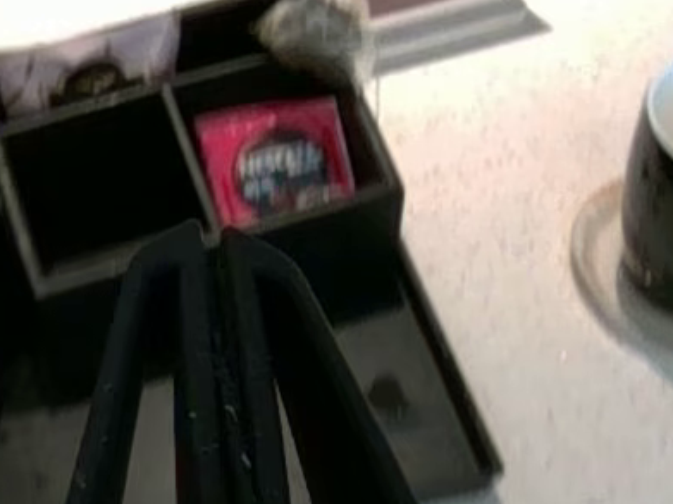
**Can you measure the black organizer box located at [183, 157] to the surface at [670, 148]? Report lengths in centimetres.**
About 19.9 centimeters.

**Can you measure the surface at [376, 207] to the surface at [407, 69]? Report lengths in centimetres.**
About 14.4 centimeters.

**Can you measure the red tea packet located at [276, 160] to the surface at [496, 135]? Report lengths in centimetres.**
About 12.5 centimeters.

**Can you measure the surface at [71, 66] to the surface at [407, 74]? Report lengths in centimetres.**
About 18.6 centimeters.

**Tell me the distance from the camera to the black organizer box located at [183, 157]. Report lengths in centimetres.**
It's 50.5 centimeters away.

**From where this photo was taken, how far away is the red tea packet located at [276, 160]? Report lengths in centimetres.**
That's 52.3 centimeters.

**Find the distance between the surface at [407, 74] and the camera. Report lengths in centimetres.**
That's 61.3 centimeters.

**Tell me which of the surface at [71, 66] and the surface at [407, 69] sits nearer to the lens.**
The surface at [71, 66] is closest.

